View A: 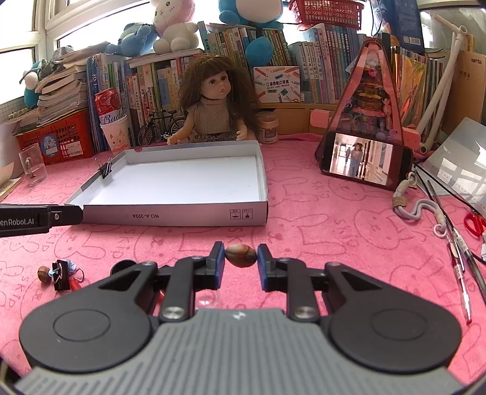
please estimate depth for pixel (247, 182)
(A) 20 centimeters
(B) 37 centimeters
(B)
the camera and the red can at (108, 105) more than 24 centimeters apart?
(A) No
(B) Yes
(B)
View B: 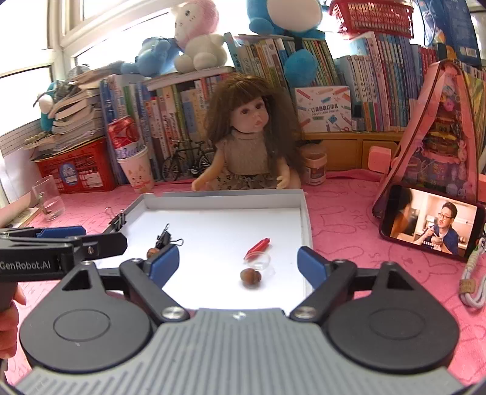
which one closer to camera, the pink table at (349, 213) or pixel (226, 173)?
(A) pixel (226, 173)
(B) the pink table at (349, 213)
(B)
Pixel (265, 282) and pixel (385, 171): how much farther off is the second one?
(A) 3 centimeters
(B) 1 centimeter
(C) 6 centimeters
(C)
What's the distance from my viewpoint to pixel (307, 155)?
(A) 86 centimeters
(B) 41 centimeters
(B)
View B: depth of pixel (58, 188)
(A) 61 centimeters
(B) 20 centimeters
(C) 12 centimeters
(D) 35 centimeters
(A)
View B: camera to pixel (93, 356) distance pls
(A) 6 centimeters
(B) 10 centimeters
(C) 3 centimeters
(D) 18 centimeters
(C)
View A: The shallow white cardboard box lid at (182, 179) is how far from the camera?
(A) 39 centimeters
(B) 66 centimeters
(A)
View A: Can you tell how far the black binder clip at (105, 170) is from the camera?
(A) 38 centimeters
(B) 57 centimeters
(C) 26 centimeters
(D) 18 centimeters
(A)
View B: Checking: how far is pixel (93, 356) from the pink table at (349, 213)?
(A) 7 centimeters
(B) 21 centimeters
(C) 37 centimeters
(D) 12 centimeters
(C)
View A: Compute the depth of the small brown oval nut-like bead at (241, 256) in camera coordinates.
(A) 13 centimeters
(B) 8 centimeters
(A)
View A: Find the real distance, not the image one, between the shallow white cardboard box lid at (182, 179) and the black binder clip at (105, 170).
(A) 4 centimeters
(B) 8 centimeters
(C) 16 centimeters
(C)
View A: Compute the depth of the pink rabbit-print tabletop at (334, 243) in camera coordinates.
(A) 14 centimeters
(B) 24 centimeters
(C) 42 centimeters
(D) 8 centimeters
(B)
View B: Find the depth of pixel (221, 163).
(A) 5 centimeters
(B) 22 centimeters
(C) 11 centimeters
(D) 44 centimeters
(D)
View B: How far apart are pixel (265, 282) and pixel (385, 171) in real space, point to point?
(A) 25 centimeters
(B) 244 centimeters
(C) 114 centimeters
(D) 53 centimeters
(A)
